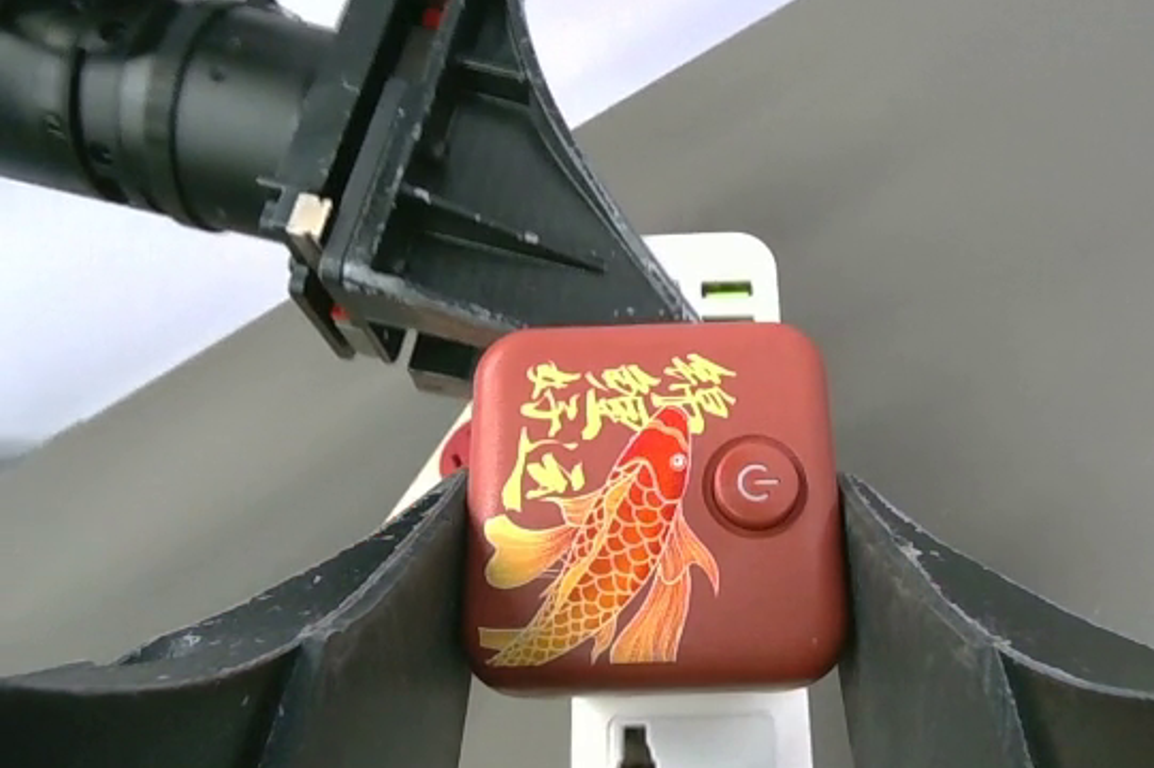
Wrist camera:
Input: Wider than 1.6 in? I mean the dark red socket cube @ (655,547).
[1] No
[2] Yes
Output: 2
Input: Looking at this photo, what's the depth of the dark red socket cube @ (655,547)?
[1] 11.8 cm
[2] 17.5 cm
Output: 1
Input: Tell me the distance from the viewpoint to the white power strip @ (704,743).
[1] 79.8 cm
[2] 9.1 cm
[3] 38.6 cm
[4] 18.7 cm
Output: 4
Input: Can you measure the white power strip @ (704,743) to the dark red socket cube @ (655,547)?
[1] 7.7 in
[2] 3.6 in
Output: 2
